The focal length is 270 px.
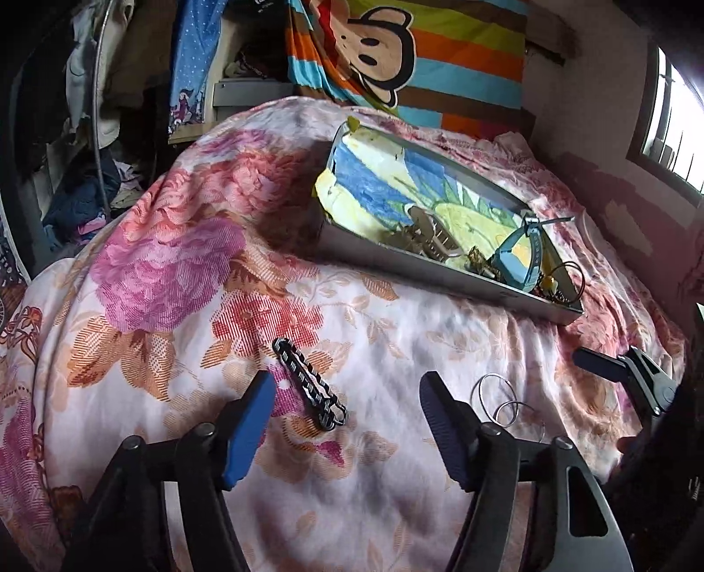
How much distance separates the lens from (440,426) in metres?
0.09

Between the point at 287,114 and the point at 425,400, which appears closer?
the point at 425,400

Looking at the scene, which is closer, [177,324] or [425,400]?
[425,400]

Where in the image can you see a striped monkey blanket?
(405,49)

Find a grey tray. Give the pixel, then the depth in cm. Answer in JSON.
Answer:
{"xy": [414, 269], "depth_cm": 20.9}

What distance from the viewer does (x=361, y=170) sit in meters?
0.30

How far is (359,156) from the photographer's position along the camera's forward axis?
0.32 metres

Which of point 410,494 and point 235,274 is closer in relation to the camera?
point 410,494

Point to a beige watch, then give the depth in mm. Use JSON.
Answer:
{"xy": [429, 231], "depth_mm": 208}

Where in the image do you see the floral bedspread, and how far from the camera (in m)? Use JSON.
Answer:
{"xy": [396, 440], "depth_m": 0.134}

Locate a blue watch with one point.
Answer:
(519, 255)

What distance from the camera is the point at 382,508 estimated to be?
4.16 inches

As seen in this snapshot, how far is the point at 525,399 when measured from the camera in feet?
0.58

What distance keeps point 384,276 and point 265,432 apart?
0.471ft

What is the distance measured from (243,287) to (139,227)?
0.436 ft

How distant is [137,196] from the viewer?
0.73m

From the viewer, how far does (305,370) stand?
142 millimetres

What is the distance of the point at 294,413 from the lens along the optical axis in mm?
129

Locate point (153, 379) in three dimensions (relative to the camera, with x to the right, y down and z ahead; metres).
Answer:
(-0.095, 0.035, 0.104)

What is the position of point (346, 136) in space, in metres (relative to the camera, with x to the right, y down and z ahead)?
(-0.002, -0.232, 0.316)

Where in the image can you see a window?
(678, 119)

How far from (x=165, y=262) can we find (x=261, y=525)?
183 millimetres

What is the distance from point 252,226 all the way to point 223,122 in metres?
0.37
